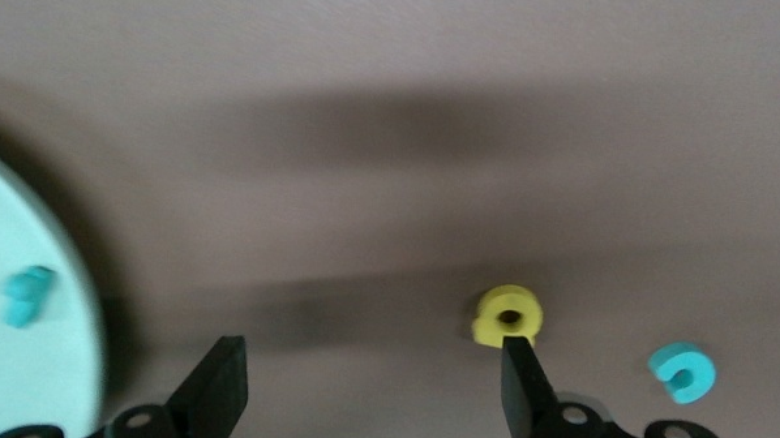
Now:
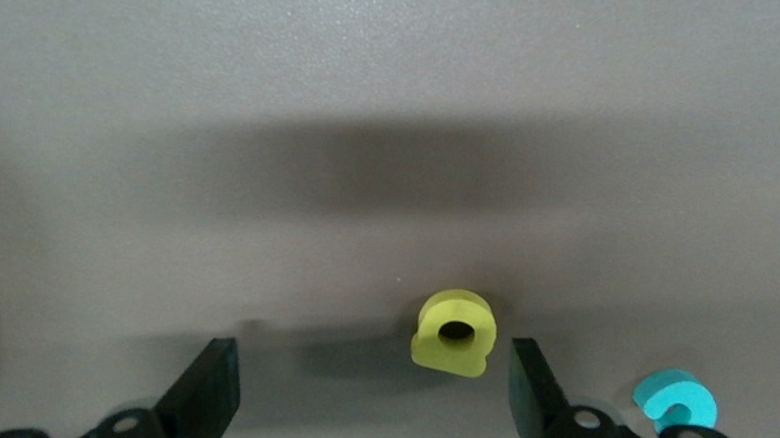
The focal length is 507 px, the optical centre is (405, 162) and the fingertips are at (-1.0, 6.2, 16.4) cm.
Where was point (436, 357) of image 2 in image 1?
[493, 337]
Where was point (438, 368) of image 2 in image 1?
[496, 346]
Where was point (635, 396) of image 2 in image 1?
[649, 363]
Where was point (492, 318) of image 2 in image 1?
[538, 307]
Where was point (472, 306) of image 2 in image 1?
[521, 298]
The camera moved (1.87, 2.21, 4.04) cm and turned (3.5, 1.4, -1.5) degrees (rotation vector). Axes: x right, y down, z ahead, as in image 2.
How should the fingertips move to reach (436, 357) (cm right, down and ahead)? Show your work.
Same point in image 1: (493, 337)
Lens distortion: small
Without the rotation = (493, 337) rotated by (-3.5, -1.4, 1.5) degrees = (477, 374)
Parallax in x = 477 - 436 = 41 px
Pixels from centre = 477 - 405 = 72 px
Depth = (focal length * move right - pixels from centre * move ahead) / parallax = (507 * 1.87 - 72 * 4.04) / 41 = (948.09 - 290.88) / 41 = 657.21 / 41 = 16.0 cm
Right of the camera = (x - centre x) * depth / focal length = (436 - 405) * 16.0 / 507 = 1.0 cm
Down from the camera = (y - centre y) * depth / focal length = (357 - 162) * 16.0 / 507 = 6.2 cm
Offset = (right, down, depth) - fingertips = (1.0, 6.2, 16.0) - (-1.0, 6.2, 16.4) = (2.0, 0.0, -0.4) cm
Is that point where the fingertips would close? yes
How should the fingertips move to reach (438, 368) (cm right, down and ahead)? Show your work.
Same point in image 1: (496, 346)
Lens distortion: small
Without the rotation = (496, 346) rotated by (-3.5, -1.4, 1.5) degrees = (480, 383)
Parallax in x = 480 - 438 = 42 px
Pixels from centre = 480 - 405 = 75 px
Depth = (focal length * move right - pixels from centre * move ahead) / parallax = (507 * 1.87 - 75 * 4.04) / 42 = (948.09 - 303) / 42 = 645.09 / 42 = 15.4 cm
Right of the camera = (x - centre x) * depth / focal length = (438 - 405) * 15.4 / 507 = 1.0 cm
Down from the camera = (y - centre y) * depth / focal length = (368 - 162) * 15.4 / 507 = 6.3 cm
Offset = (right, down, depth) - fingertips = (1.0, 6.3, 15.4) - (-1.0, 6.2, 16.4) = (2.0, 0.1, -1.0) cm
Is that point where the fingertips would close? maybe
